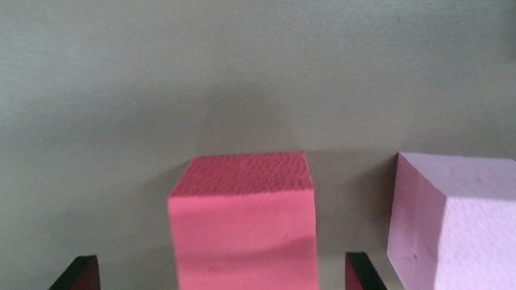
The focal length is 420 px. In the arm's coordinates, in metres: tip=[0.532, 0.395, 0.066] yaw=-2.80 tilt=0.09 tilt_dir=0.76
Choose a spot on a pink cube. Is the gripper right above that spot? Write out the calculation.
Pink cube: at (489, 244)
Going straight down, the gripper lands at: (225, 252)
Error right in the picture ≈ 0.104 m
Error up in the picture ≈ 0.006 m
Picture right, in the arm's axes = (cos(yaw), sin(yaw)) = (cos(-2.80), sin(-2.80)) = (-0.942, -0.335)
Picture up, in the arm's axes = (-sin(yaw), cos(yaw)) = (0.335, -0.942)
Move = error right × picture right + error up × picture up = 0.104 × (-0.942, -0.335) + 0.006 × (0.335, -0.942) = (-0.096, -0.040) m
New position = tip + move = (0.532, 0.395) + (-0.096, -0.040) = (0.436, 0.355) m
Length of the move = √((-0.096)² + (-0.040)²) = 0.104 m
Lined up (within 0.02 m)? 0.104 ≥ 0.02, so no
